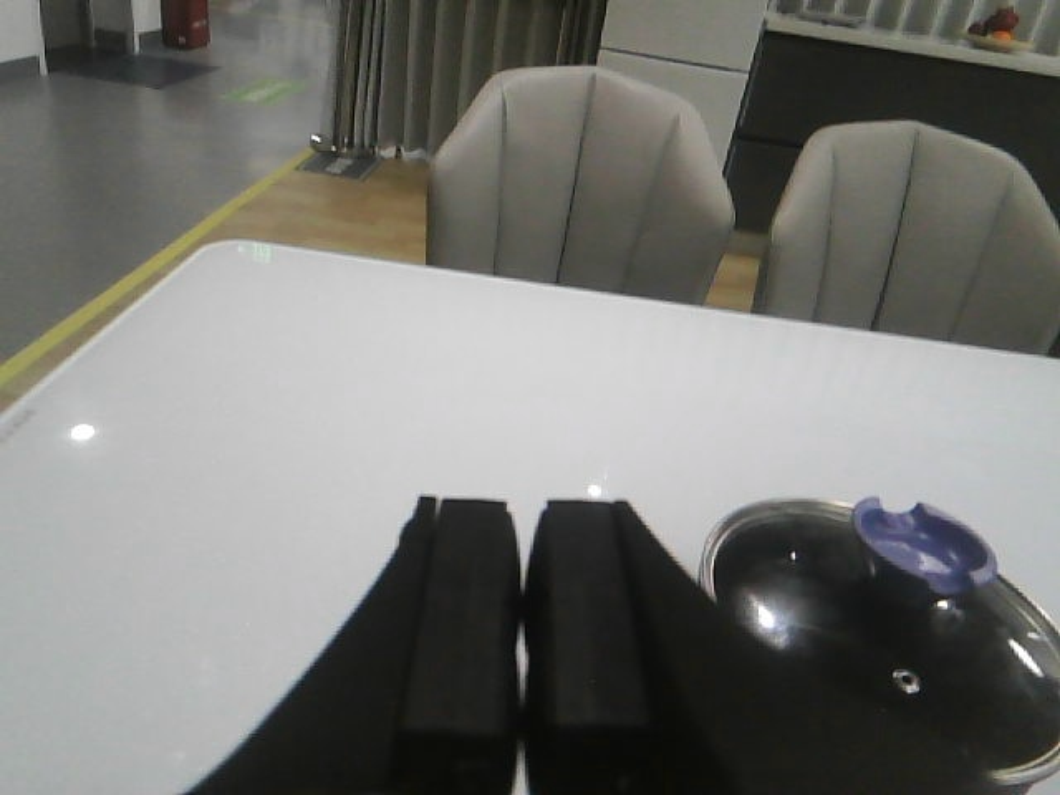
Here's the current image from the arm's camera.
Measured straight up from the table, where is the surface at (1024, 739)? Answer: 3.3 inches
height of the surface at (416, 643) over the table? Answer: 11.0 inches
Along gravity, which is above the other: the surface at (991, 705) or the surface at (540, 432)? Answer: the surface at (991, 705)
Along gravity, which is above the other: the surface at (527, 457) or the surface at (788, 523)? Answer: the surface at (788, 523)
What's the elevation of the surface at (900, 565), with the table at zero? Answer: 5.3 inches
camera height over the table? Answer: 13.7 inches
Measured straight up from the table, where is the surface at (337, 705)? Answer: 11.1 inches
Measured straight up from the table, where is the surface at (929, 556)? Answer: 5.2 inches
